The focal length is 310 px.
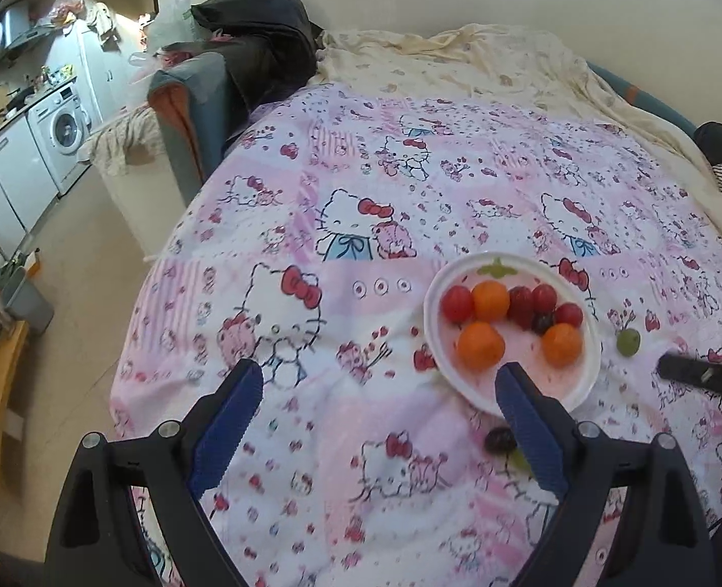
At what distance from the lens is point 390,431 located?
223 mm

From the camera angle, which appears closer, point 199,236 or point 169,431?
point 169,431

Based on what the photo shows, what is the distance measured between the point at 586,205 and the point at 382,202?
346 mm

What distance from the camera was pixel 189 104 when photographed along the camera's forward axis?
331 mm

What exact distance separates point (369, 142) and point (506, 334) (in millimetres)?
389

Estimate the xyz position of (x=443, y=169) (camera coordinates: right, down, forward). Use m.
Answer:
(0.132, -0.200, 0.463)

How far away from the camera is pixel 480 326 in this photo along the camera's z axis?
0.860ft

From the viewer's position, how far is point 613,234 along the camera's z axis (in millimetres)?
365

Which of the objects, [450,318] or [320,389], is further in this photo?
[450,318]

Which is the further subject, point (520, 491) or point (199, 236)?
point (199, 236)

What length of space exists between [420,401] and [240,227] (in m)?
0.258

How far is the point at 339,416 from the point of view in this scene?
23.0 cm

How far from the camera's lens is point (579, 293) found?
1.026 feet

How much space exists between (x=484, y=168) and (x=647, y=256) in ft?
1.031

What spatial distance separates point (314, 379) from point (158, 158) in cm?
65.5

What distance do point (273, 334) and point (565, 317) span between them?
11.53 inches

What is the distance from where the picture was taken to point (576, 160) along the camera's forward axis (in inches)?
19.92

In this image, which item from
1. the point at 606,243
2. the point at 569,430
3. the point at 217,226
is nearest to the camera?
the point at 569,430

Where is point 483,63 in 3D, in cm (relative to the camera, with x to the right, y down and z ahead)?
(48.9, -93.3, 95.0)

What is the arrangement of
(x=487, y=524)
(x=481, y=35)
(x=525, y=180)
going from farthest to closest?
(x=481, y=35) → (x=525, y=180) → (x=487, y=524)

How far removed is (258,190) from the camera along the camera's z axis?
36.7cm

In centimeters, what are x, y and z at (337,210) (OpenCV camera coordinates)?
(-3.0, -10.4, 38.2)

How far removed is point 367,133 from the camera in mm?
519
